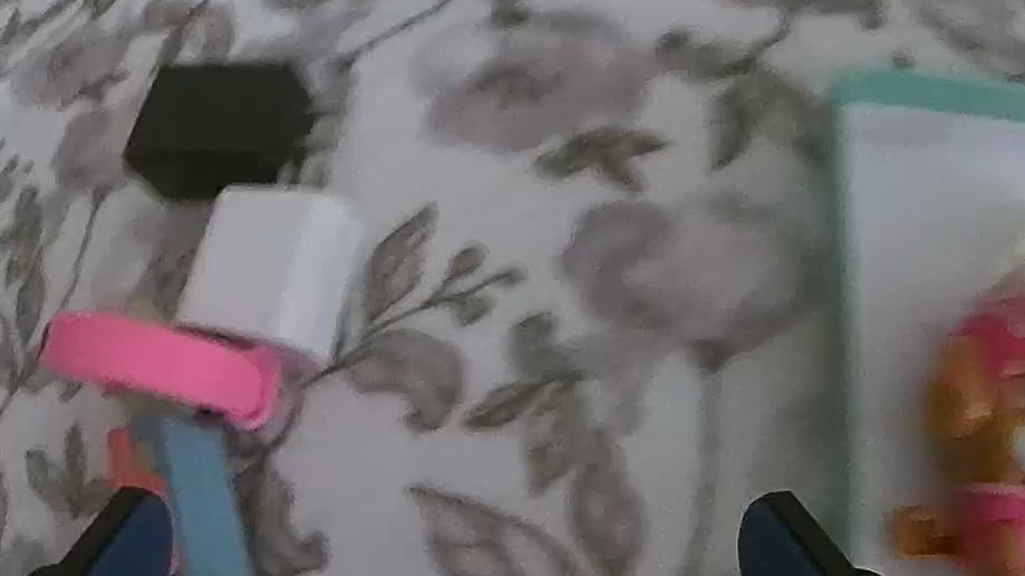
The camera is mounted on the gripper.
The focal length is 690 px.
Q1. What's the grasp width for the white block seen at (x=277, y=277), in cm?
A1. Something like 4.4 centimeters.

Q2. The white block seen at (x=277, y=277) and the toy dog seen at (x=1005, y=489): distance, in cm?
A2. About 18.1 centimeters.

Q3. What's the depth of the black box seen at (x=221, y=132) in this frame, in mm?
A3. The depth is 194 millimeters.

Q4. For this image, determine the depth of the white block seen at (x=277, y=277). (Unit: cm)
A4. The white block seen at (x=277, y=277) sits about 17.0 centimeters away.

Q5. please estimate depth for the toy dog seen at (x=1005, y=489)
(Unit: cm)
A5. 10.8 centimeters from the camera.

